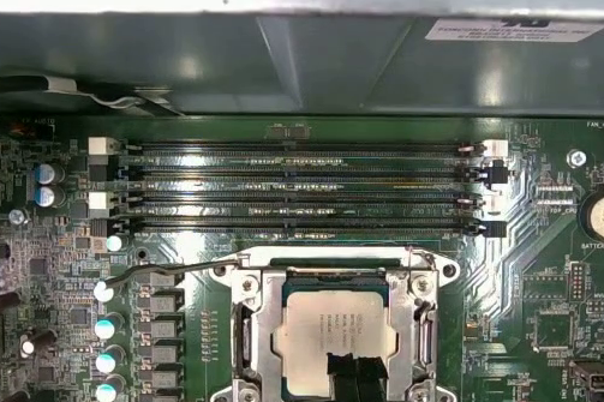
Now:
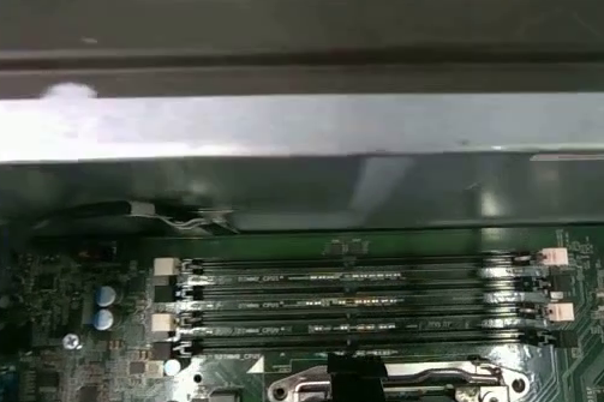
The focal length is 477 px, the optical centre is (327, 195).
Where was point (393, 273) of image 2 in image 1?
[334, 159]
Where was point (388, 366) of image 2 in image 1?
[323, 249]
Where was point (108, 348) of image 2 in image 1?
[54, 224]
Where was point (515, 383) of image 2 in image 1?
[446, 268]
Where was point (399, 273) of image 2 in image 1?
[340, 159]
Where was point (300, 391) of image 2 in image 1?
[239, 269]
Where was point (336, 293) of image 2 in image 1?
[277, 177]
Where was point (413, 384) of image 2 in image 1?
[348, 266]
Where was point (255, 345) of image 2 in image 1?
[196, 224]
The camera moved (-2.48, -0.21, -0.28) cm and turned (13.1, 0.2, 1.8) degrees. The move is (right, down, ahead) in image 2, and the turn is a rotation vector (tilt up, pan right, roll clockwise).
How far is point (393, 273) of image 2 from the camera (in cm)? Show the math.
In image 1: (334, 159)
Lens distortion: small
Corrected for the turn = (334, 159) rotated by (-13.1, -0.2, -1.8) degrees = (333, 269)
Parallax in x = 333 - 393 = -60 px
Pixels from centre = 333 - 327 = 6 px
Depth = (focal length * move right - pixels from centre * move ahead) / parallax = (477 * (-2.48) - 6 * (-0.28)) / (-60) = (-1182.96 - (-1.68)) / (-60) = -1181.28 / (-60) = 19.7 cm
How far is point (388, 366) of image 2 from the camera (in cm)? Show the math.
In image 1: (323, 249)
Lens distortion: small
Corrected for the turn = (323, 249) rotated by (-13.1, -0.2, -1.8) degrees = (325, 365)
Parallax in x = 325 - 388 = -63 px
Pixels from centre = 325 - 327 = -2 px
Depth = (focal length * move right - pixels from centre * move ahead) / parallax = (477 * (-2.48) - (-2) * (-0.28)) / (-63) = (-1182.96 - 0.56) / (-63) = -1183.52 / (-63) = 18.8 cm
